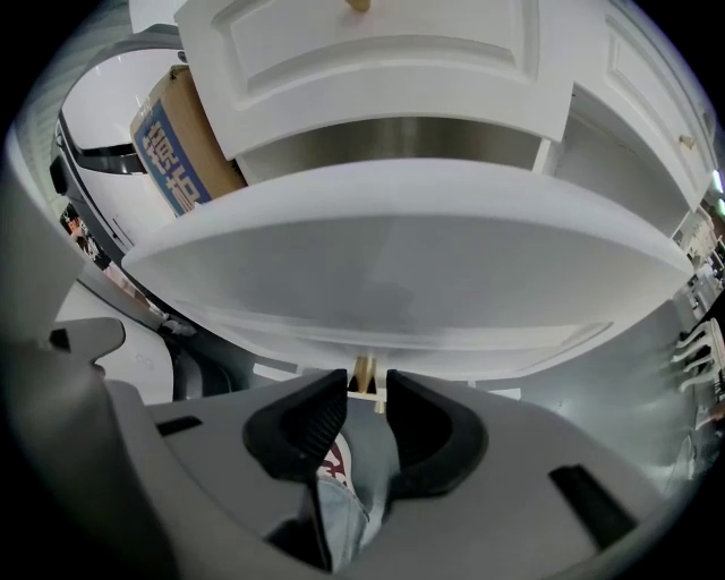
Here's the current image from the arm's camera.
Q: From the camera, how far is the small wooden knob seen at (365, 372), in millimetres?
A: 108 millimetres.
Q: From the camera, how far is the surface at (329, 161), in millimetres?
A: 162 millimetres.
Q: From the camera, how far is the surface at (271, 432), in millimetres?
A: 44 millimetres.
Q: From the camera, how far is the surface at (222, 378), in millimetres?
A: 441 millimetres.
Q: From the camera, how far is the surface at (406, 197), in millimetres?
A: 40 millimetres.
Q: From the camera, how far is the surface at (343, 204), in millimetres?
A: 44 millimetres.
